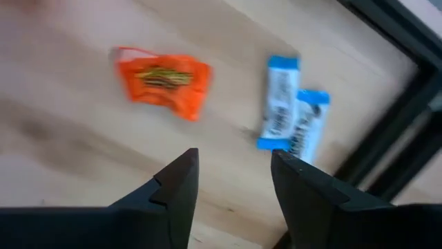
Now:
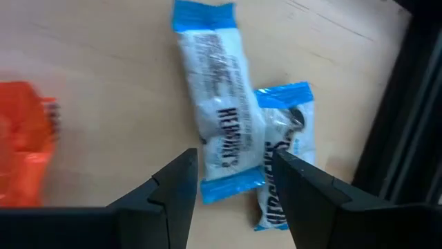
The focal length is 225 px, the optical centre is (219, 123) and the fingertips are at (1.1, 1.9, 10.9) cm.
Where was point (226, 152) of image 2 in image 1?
[275, 127]
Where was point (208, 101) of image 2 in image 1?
[274, 102]
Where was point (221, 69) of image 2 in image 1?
[285, 88]
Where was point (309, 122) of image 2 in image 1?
[322, 115]
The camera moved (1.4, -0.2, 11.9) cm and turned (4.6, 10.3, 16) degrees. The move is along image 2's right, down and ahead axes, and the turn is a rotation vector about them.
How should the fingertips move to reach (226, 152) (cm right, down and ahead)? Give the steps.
In image 1: (275, 127)
Lens distortion: small
Corrected for the turn = (275, 127) rotated by (-4.6, -10.3, -16) degrees = (235, 135)
Parallax in y = 135 − 152 = -17 px
Pixels from centre = 135 − 123 = 12 px
Depth = (focal length × move down − pixels from centre × move ahead) ÷ parallax = (225 × (-0.2) − 12 × 11.9) ÷ (-17) = (-45 − 142.8) ÷ (-17) = -187.8 ÷ (-17) = 11.0 cm
Right of the camera = (x − centre x) × depth ÷ focal length = (226 − 219) × 11.0 ÷ 225 = 0.3 cm
Down from the camera = (y − centre y) × depth ÷ focal length = (152 − 123) × 11.0 ÷ 225 = 1.4 cm
Offset = (right, down, depth) − fingertips = (0.3, 1.4, 11.0) − (1.1, 1.9, 10.9) = (-0.8, -0.5, 0.1) cm
Between the fingers? yes
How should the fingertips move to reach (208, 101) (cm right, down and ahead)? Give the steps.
In image 1: (274, 102)
Lens distortion: small, but the parallax is too slight for a reliable depth
Estimated depth ≈ 9.8 cm
Right of the camera = (x − centre x) × depth ÷ focal length = (208 − 219) × 9.8 ÷ 225 = -0.5 cm
Down from the camera = (y − centre y) × depth ÷ focal length = (101 − 123) × 9.8 ÷ 225 = -1.0 cm
Offset = (right, down, depth) − fingertips = (-0.5, -1.0, 9.8) − (1.1, 1.9, 10.9) = (-1.6, -2.9, -1.1) cm
Between the fingers? no
